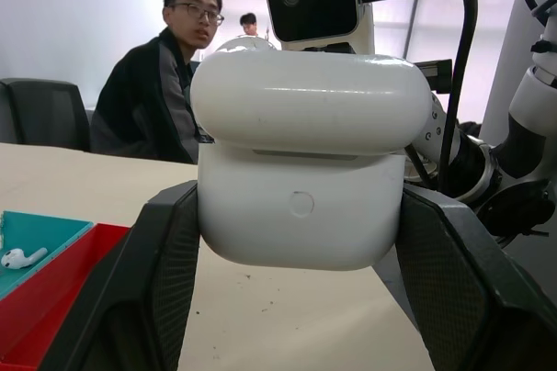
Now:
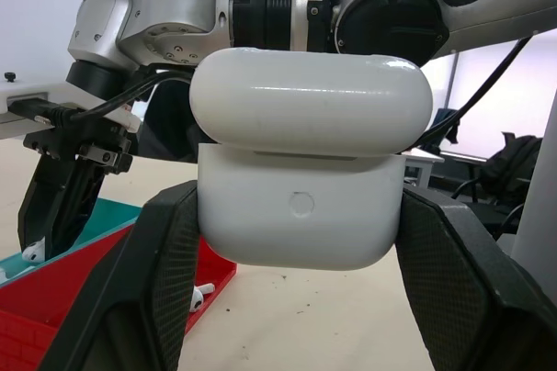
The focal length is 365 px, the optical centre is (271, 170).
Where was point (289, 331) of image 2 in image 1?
[256, 328]
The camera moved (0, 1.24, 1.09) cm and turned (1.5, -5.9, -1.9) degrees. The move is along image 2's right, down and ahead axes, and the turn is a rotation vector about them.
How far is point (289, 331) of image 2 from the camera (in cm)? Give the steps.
Match in image 1: (256, 328)
Lens distortion: small
Without the rotation = (256, 328) rotated by (-1.5, 5.9, 1.9) degrees = (288, 340)
Disparity in y = 340 - 331 = 9 px, too small to triangulate
Estimated depth ~ 30.1 cm
